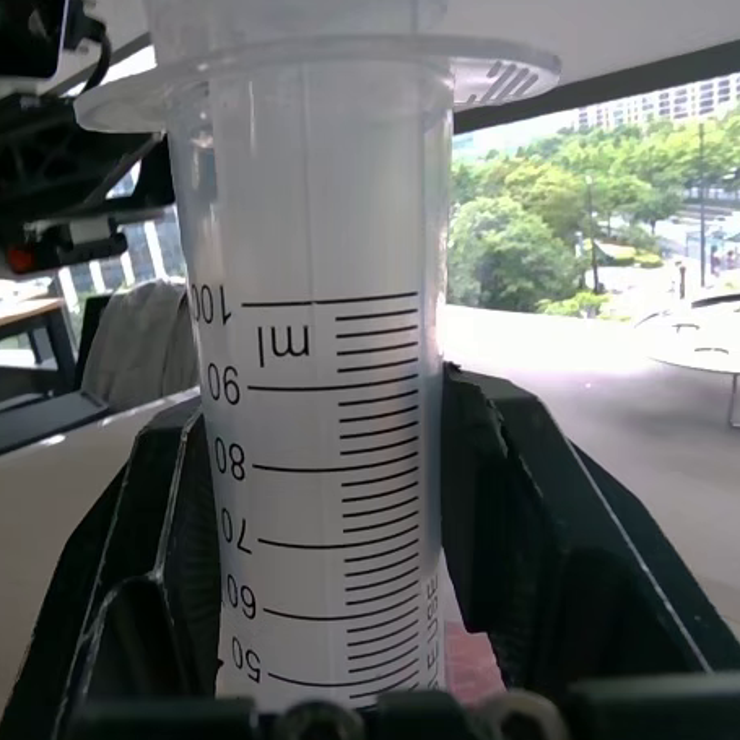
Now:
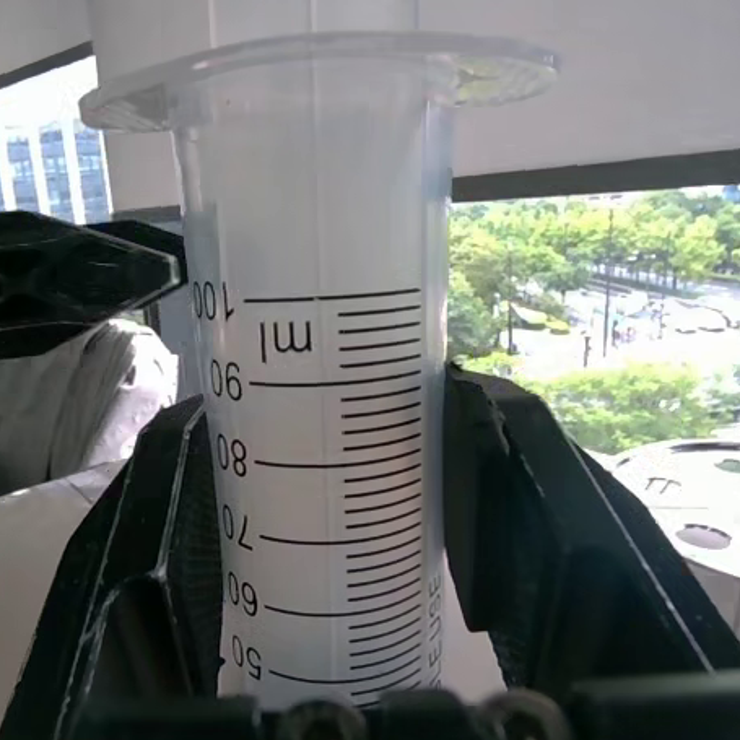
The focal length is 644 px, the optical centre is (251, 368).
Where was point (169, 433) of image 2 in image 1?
on the gripper
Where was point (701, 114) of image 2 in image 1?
[727, 11]
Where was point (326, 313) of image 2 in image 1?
moved
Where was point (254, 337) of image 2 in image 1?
moved
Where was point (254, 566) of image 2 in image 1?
moved
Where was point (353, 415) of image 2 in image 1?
moved
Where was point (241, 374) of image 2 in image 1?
moved
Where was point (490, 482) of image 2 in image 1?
on the gripper
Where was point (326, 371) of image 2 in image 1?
moved
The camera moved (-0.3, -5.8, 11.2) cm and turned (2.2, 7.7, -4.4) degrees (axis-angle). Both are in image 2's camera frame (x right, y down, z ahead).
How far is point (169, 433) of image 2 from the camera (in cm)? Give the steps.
Match in image 1: it moves with the camera, so can't triangulate
Estimated depth: about 7.9 cm
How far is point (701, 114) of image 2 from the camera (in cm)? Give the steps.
Match in image 1: (727, 11)
Lens distortion: too large to triangulate
Estimated depth: about 53.6 cm
